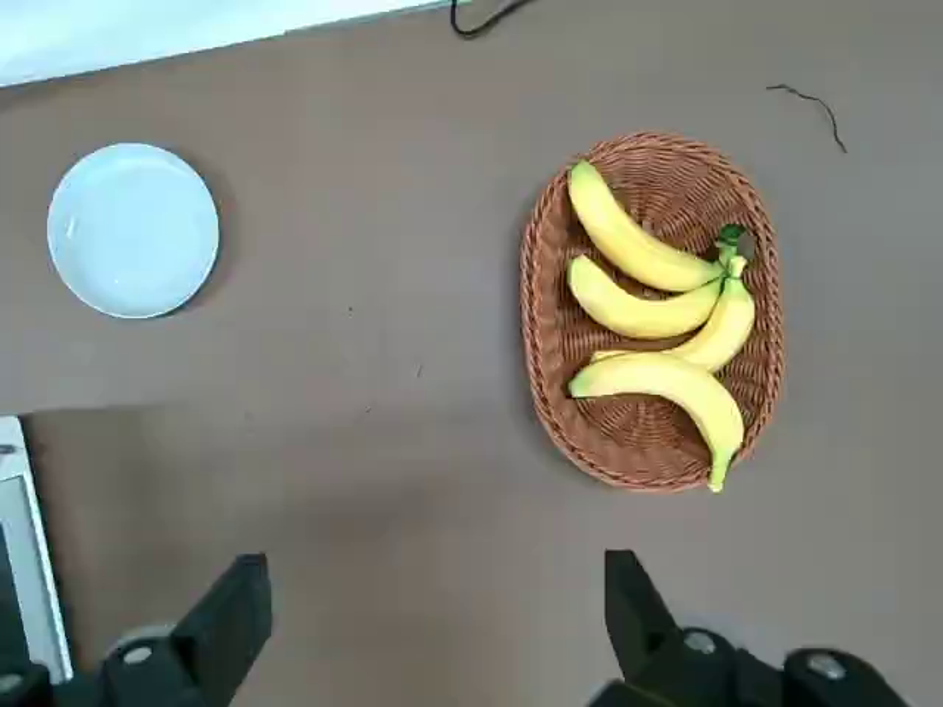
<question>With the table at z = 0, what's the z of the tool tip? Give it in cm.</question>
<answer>To bring its tips level with the table, the hand must descend 46.0 centimeters.</answer>
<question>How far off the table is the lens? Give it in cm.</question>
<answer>The camera is 61.4 centimeters above the table.</answer>
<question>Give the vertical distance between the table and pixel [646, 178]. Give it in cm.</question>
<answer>Pixel [646, 178] is 1.8 centimeters above the table.</answer>
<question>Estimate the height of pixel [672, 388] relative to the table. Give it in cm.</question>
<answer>Measured up from the table, pixel [672, 388] is at 6.9 centimeters.</answer>
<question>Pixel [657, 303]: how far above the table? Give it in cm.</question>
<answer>Pixel [657, 303] is 4.3 centimeters above the table.</answer>
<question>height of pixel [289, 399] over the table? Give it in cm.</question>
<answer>Relative to the table, the height of pixel [289, 399] is 0.0 centimeters.</answer>
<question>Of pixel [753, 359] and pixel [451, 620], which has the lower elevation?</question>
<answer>The one that's lower is pixel [451, 620].</answer>
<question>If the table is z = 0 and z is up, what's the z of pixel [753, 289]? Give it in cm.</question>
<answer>Relative to the table, the height of pixel [753, 289] is 4.6 centimeters.</answer>
